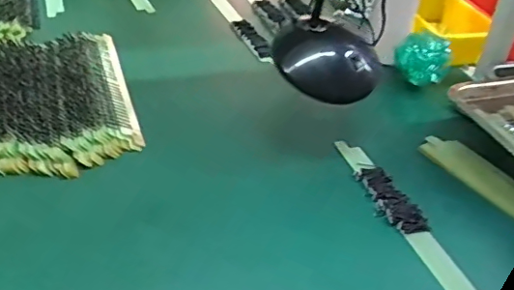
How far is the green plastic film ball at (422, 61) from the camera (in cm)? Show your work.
Endpoints: (394, 58), (451, 58)
True span ≈ 9.1 cm
Span in pixels = 451 - 394 = 57 px
Focal length ≈ 540 px
Depth = focal length × true span / span in pixels = 540 × 9.1 / 57 = 86.2 cm
